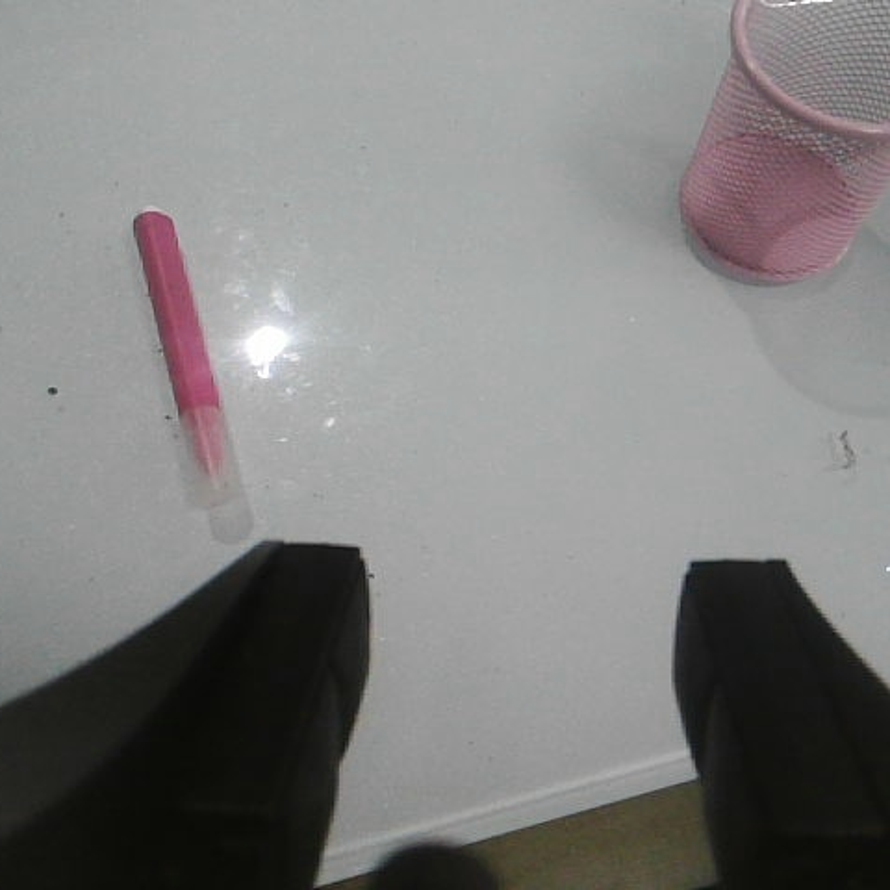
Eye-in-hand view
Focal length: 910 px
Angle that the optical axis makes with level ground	67°
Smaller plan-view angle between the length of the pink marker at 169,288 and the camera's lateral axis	72°
